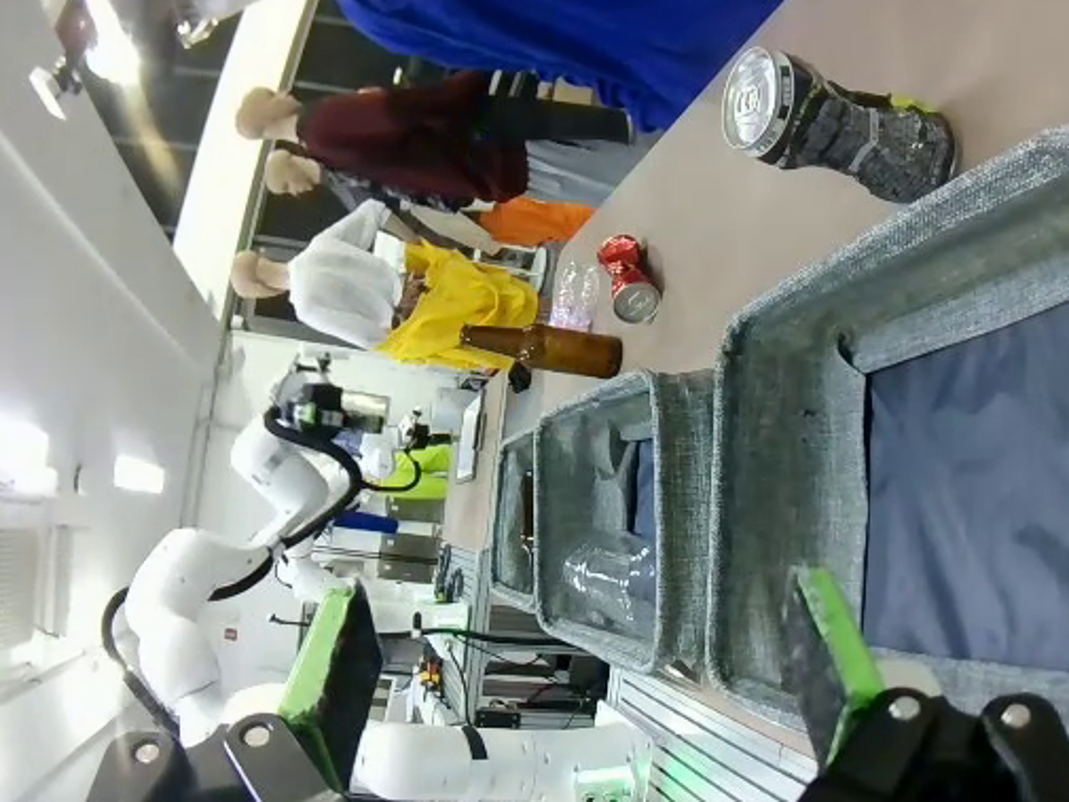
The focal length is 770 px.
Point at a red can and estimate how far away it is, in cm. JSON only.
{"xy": [621, 254], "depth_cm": 85.4}
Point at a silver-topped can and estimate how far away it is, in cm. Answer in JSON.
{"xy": [790, 117], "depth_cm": 34.2}
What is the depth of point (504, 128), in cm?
217.3
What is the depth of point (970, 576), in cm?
32.8
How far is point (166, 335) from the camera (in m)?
4.203
